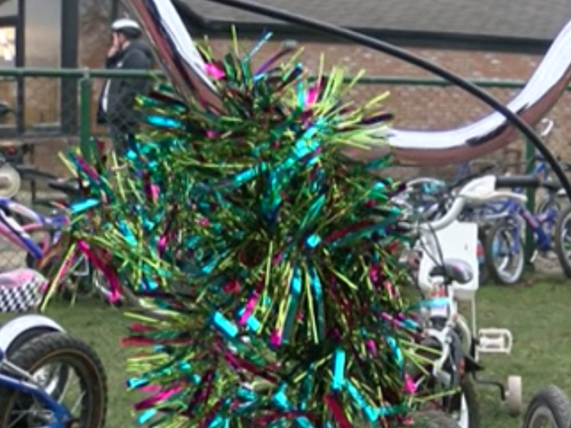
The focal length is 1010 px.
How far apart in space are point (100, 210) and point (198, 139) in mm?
142

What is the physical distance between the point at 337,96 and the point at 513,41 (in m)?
17.2

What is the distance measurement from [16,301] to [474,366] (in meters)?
1.77

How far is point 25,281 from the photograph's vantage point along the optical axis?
313 cm

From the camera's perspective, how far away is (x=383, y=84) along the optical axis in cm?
775

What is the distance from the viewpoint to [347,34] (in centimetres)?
101

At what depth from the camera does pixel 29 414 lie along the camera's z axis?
3.22 metres

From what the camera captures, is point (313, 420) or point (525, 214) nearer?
point (313, 420)

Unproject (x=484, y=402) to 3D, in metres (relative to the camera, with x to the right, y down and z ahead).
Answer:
(0.90, 0.86, 4.51)

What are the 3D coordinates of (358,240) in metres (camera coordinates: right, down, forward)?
(0.08, 0.03, 1.08)

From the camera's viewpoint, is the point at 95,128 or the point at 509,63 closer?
the point at 95,128

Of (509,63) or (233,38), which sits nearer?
(233,38)

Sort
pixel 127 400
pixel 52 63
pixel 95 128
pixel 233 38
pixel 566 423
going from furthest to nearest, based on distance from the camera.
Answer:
pixel 52 63 > pixel 95 128 > pixel 127 400 > pixel 566 423 > pixel 233 38

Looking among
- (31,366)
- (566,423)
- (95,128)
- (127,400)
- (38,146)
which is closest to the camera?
(566,423)

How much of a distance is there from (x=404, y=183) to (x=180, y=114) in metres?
0.26

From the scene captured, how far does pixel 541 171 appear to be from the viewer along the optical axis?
8.06 m

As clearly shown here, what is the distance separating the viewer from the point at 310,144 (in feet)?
3.41

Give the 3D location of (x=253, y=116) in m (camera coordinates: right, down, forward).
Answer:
(-0.03, -0.10, 1.06)

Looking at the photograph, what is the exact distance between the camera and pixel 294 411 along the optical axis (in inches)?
44.1

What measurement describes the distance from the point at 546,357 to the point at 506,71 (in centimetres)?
1290

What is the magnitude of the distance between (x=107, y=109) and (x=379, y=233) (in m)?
4.97

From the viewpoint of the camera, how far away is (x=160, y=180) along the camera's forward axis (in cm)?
111

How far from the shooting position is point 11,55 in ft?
55.1
